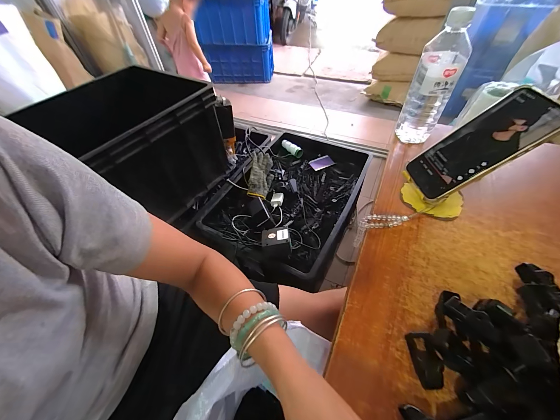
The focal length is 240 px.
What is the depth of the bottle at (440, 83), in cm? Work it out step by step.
Endpoints: (472, 6), (403, 143)
Real size ≈ 27.6 cm
Size in the image = √((472 − 403)² + (143 − 6)²) = 153 px
Distance from the camera = focal length × real size / size in the image = 240 × 27.6 / 153 = 43.3 cm
